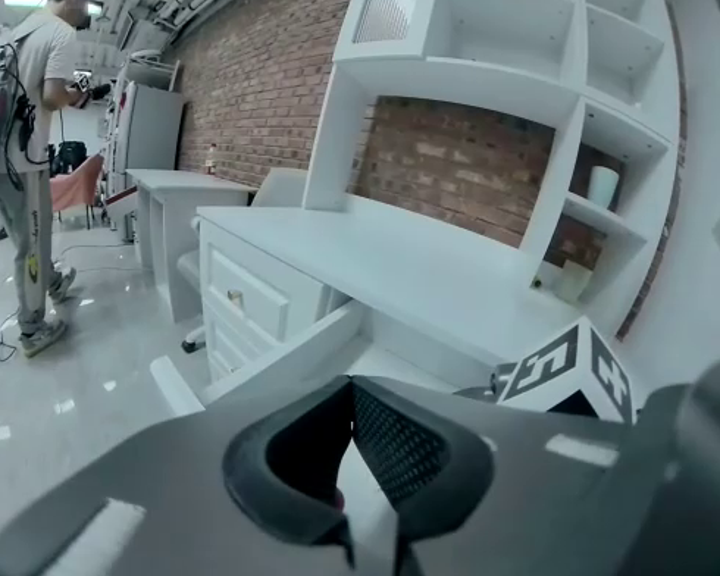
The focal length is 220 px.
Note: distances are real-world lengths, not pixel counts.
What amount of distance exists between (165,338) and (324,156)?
1183 millimetres

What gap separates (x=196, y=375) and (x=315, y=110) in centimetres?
138.8

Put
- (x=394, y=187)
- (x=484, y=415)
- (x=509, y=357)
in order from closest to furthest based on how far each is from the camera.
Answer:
(x=484, y=415) → (x=509, y=357) → (x=394, y=187)

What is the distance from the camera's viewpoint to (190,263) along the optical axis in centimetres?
83.3

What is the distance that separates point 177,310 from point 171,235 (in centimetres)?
43.7

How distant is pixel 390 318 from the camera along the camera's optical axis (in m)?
0.36

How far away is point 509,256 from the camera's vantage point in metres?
0.65

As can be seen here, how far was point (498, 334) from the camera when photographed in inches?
10.12

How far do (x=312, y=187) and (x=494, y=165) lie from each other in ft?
2.14

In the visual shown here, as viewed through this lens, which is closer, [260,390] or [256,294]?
[260,390]

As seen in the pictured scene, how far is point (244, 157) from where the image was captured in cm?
121.1

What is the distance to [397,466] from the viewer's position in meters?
0.08

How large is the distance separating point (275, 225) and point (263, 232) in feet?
0.24

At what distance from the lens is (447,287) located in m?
0.37

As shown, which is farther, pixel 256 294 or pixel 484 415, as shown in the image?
pixel 256 294

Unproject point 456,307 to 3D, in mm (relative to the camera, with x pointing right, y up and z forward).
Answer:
(134, -29, 297)

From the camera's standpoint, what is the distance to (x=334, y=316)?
0.29 meters

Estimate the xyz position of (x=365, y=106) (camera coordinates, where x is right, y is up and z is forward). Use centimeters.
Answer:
(2.4, 71.8, 72.1)

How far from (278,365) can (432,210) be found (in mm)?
798

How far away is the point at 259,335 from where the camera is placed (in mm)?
402

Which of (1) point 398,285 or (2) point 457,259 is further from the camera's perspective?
(2) point 457,259

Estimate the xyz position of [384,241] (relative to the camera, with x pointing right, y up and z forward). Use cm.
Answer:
(6.3, 11.9, 56.1)

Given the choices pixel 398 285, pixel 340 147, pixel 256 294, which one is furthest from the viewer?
pixel 340 147
